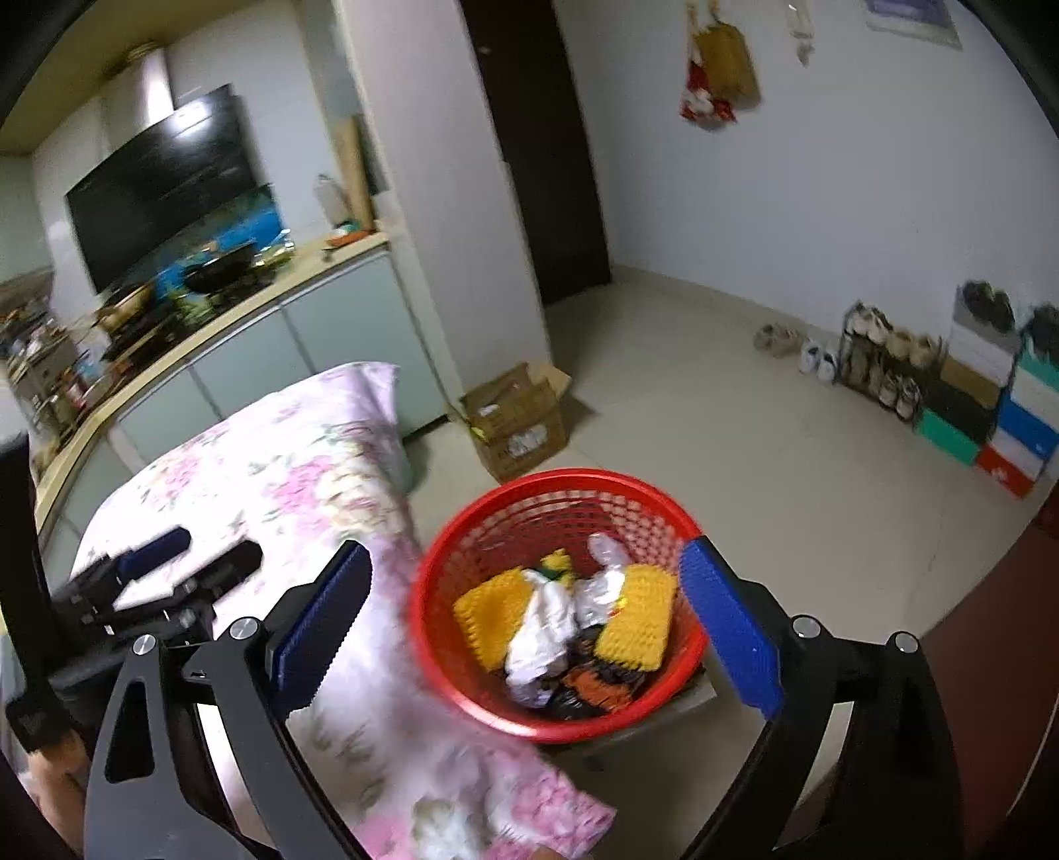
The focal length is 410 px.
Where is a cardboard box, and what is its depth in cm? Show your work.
Pixel: (513, 419)
Edges: (474, 444), (561, 396)
Apparent size = √((561 - 474)² + (444 - 396)²) = 99 px
Physical size ≈ 29.6 cm
Distance from the camera = focal length × physical size / apparent size = 410 × 29.6 / 99 = 122.6 cm
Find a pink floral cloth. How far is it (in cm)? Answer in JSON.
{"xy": [299, 473], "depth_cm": 38.0}
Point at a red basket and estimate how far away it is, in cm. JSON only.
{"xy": [535, 515], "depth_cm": 34.2}
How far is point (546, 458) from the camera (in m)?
1.312
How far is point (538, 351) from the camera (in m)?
1.313
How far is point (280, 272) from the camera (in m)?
1.190
